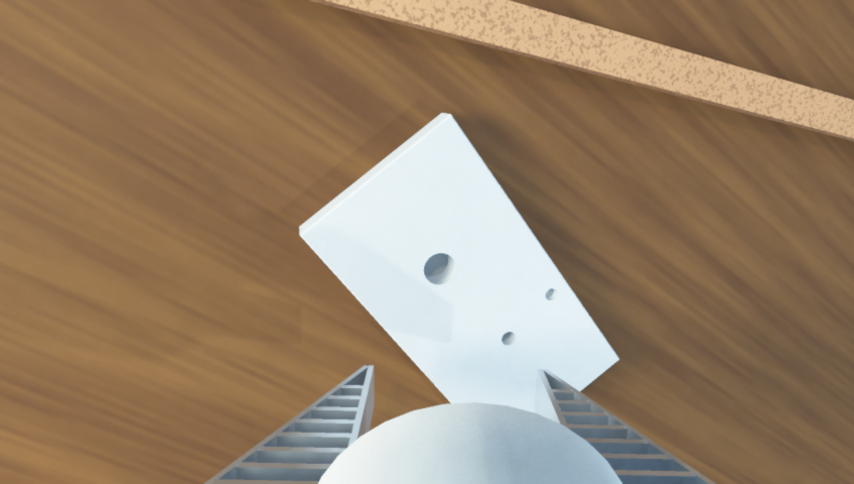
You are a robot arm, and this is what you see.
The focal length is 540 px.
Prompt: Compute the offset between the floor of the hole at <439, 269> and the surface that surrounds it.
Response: 0.4 inches

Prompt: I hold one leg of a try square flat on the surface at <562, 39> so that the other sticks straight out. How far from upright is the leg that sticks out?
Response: 0 degrees

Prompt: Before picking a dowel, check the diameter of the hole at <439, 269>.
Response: 0.5 inches

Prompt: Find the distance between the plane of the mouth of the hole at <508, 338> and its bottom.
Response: 0.2 inches

